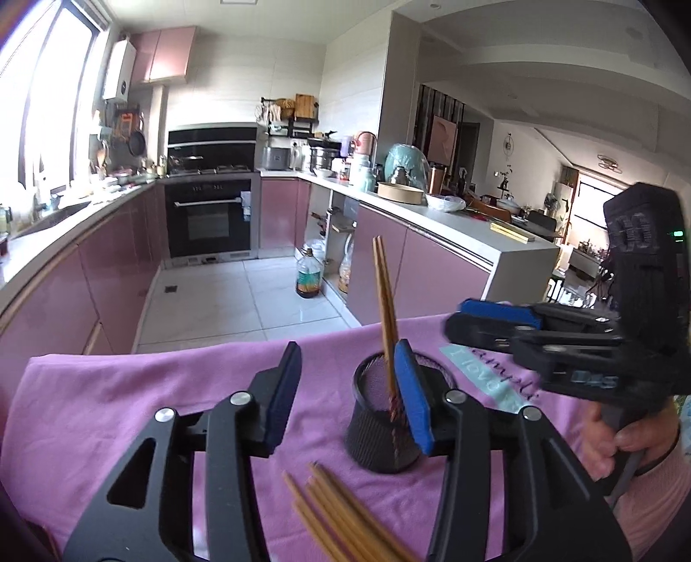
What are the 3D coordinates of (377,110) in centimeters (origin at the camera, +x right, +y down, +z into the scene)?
(20.3, -114.4, 154.7)

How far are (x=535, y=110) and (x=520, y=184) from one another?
181.6 cm

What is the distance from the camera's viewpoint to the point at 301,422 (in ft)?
0.82

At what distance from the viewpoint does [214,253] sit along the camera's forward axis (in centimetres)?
211.8

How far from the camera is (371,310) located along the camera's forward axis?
1.34m

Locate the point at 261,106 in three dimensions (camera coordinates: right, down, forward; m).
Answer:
(-0.851, -1.700, 2.135)

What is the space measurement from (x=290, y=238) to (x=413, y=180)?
127.5 centimetres

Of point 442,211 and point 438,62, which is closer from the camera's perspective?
point 442,211

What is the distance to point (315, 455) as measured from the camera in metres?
0.22

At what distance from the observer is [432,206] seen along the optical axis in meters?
1.07

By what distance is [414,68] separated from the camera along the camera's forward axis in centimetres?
144.4

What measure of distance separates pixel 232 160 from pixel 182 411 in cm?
246.4

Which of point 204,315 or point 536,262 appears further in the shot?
point 204,315

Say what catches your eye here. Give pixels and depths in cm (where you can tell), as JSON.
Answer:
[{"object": "black mesh cup", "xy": [380, 426]}, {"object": "purple cloth", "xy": [130, 411]}, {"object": "oven", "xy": [210, 216], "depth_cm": 195.9}]

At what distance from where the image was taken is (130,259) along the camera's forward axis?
44.73 inches

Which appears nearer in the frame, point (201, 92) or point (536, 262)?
point (536, 262)

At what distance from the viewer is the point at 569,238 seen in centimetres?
399.1

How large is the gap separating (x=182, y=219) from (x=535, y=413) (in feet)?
7.67
